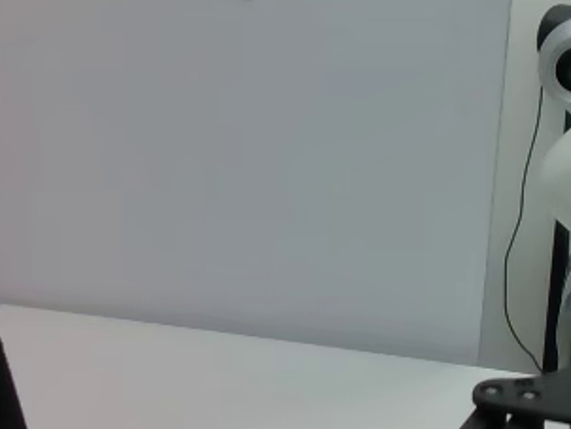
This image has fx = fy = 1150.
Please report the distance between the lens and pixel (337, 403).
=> 714 millimeters
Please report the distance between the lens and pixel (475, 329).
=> 819 millimeters
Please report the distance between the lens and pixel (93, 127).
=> 866 millimeters
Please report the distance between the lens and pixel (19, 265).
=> 897 millimeters
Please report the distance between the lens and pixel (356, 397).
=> 728 millimeters
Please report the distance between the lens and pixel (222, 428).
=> 664 millimeters
